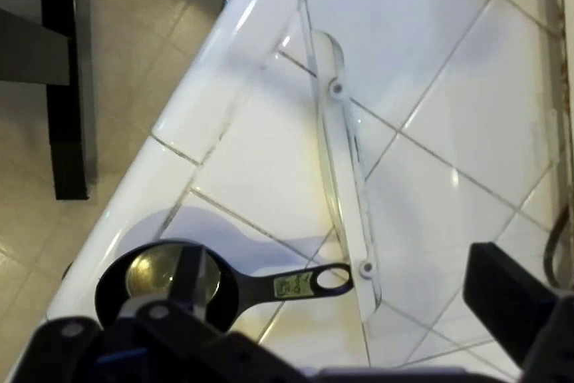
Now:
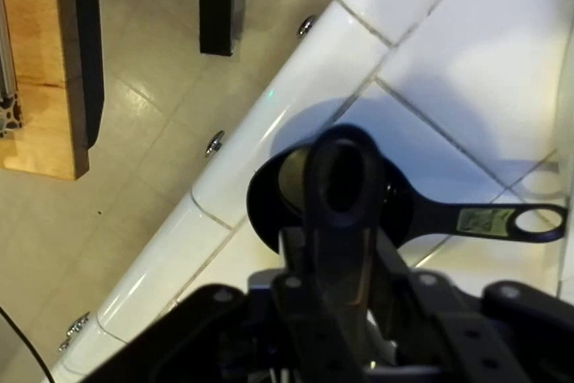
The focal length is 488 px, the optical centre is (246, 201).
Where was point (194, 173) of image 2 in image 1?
hidden
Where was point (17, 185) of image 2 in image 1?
out of view
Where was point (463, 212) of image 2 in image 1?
[276, 281]
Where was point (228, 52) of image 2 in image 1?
[85, 197]
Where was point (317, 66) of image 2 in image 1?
[143, 186]
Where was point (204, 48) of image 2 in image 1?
[60, 195]
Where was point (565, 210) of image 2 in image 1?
[348, 266]
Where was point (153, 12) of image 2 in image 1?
[5, 168]
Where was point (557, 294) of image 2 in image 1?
[370, 341]
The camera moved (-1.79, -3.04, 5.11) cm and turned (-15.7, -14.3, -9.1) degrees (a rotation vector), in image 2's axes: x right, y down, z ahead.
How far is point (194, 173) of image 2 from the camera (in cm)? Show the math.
Match in image 1: hidden, so can't triangulate
Depth by eye ~ 140.8 cm
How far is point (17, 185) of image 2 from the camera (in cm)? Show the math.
Match in image 1: out of view, so can't triangulate
Depth by eye ~ 155.3 cm
